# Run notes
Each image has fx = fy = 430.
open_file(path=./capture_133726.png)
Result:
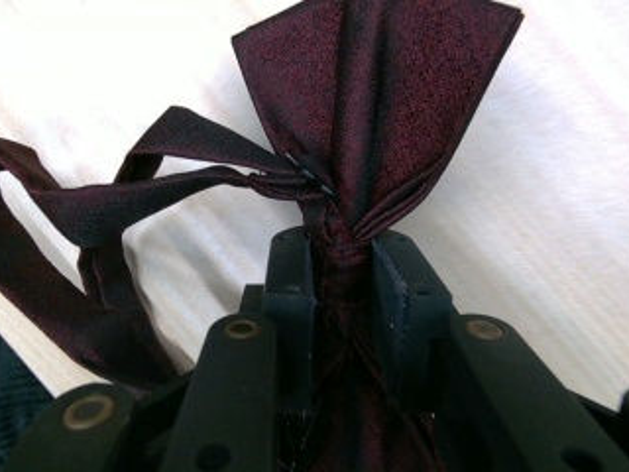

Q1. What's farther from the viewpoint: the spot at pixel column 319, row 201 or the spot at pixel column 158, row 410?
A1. the spot at pixel column 319, row 201

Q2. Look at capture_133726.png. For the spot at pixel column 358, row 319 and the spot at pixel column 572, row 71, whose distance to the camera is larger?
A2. the spot at pixel column 572, row 71

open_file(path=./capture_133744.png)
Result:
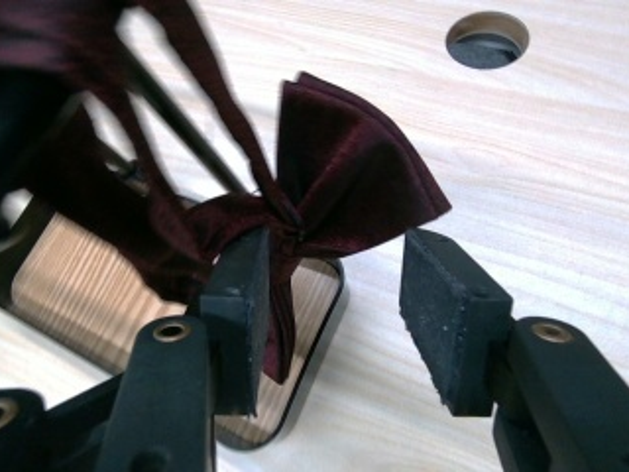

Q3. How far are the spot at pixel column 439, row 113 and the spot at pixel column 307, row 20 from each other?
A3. 12.5 cm

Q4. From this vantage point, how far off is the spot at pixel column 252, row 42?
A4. 31.1 cm

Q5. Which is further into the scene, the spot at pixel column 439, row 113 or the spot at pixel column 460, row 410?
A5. the spot at pixel column 439, row 113

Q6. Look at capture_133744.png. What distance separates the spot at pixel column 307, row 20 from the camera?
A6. 30.9 cm

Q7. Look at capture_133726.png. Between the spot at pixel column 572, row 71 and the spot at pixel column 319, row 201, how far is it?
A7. 8.5 cm

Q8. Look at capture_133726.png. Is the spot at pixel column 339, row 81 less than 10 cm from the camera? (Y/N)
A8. Y

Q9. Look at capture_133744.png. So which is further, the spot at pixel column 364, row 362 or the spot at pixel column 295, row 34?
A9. the spot at pixel column 295, row 34

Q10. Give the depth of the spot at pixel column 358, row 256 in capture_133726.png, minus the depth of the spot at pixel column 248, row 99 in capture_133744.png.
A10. -20.1 cm

